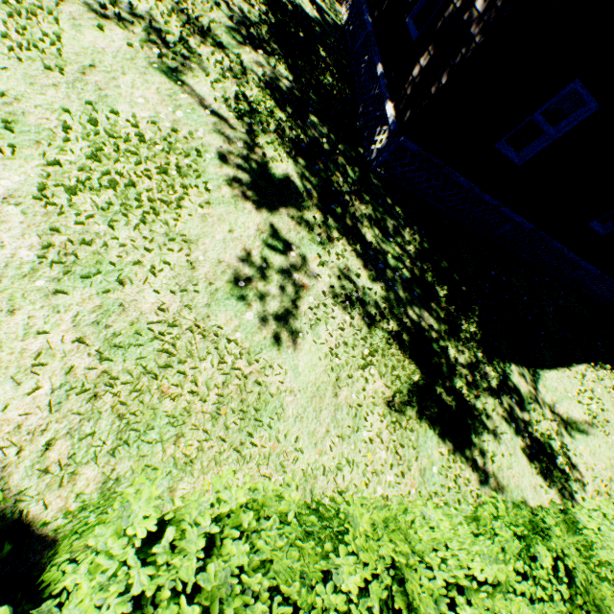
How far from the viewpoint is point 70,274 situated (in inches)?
124

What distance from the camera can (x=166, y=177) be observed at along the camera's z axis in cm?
428

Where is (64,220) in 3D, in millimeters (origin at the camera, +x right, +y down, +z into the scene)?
(-2640, -946, 3346)

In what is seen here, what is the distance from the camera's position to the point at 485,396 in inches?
244

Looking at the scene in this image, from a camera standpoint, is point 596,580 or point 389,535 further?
point 596,580

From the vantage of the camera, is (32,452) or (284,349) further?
(284,349)

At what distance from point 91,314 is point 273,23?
889cm

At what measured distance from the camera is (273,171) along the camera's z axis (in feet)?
18.2

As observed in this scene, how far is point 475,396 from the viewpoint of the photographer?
593 centimetres

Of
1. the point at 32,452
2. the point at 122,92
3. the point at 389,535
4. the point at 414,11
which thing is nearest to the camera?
the point at 389,535

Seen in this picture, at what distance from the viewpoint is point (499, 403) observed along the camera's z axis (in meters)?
6.36

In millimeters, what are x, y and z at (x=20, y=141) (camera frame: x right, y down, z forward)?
(-3205, -1852, 3436)

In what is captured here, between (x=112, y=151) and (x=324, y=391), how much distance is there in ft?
13.9

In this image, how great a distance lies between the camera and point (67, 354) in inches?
113

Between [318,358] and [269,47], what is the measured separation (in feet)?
25.0

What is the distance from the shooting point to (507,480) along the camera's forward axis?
5.49 meters

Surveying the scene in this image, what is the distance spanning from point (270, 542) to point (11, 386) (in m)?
2.55

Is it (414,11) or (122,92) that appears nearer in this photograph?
(122,92)

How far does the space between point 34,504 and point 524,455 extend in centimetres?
754

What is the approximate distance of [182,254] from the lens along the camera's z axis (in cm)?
392

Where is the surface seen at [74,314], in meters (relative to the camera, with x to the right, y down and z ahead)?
(-2.30, 0.07, 3.04)

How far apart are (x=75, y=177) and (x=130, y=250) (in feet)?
3.50

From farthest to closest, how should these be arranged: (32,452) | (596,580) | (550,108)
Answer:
(550,108)
(596,580)
(32,452)
